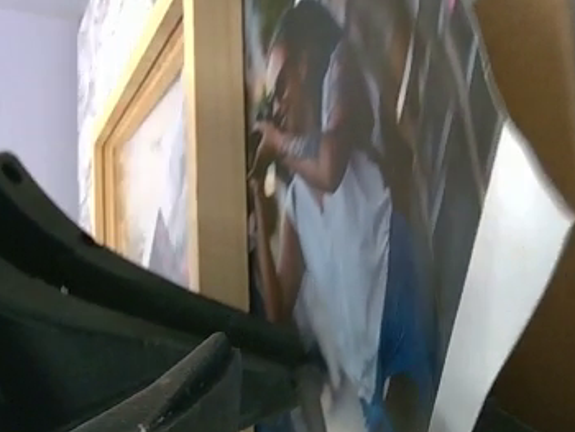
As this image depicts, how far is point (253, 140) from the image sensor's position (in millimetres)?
255

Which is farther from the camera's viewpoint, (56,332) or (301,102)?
(301,102)

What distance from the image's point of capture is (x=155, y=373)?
0.582 ft

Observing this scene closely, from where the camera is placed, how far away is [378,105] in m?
0.168

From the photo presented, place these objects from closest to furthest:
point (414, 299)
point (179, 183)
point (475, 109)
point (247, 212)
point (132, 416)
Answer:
point (132, 416)
point (475, 109)
point (414, 299)
point (247, 212)
point (179, 183)

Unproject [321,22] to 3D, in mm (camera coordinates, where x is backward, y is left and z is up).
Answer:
(-203, -11, 59)

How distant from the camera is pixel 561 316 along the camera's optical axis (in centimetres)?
11.3

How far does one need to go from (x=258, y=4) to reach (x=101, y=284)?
0.123 metres

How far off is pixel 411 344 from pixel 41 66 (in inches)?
33.08

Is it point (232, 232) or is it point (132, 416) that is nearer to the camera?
point (132, 416)

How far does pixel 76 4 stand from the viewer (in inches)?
33.70

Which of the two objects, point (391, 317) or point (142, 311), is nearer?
point (391, 317)

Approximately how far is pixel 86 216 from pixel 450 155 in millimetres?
697

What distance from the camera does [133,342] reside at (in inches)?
6.88

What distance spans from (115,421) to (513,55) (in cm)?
10.0

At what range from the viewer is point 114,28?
0.596 meters

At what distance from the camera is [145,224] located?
464 mm

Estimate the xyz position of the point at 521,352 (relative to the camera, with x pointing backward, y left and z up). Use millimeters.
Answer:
(-122, -46, -27)

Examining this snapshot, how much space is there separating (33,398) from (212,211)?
100mm

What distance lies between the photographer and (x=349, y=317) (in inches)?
7.14

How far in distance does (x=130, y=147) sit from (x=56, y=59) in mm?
440

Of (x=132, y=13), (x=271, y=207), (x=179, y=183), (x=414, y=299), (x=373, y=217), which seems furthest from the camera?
(x=132, y=13)

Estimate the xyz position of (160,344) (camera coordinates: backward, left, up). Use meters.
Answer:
(-0.176, 0.034, -0.035)
